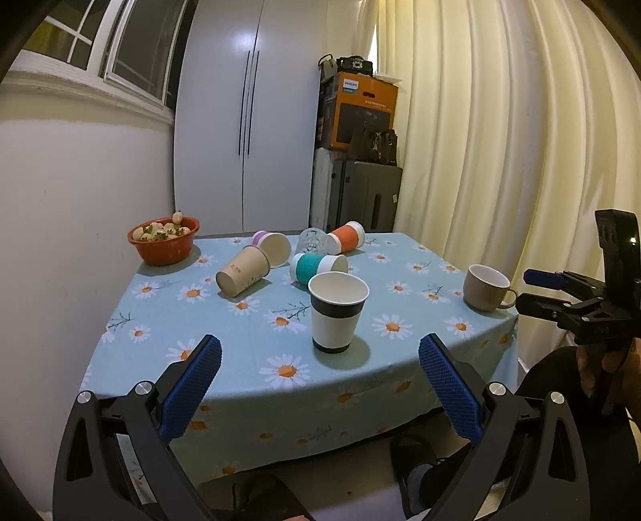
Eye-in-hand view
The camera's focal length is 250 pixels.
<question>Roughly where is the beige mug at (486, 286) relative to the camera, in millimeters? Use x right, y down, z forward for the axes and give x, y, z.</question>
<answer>(313, 35, 396)</answer>
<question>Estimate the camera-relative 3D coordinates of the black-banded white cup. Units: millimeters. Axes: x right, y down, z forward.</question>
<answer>(15, 52, 280)</answer>
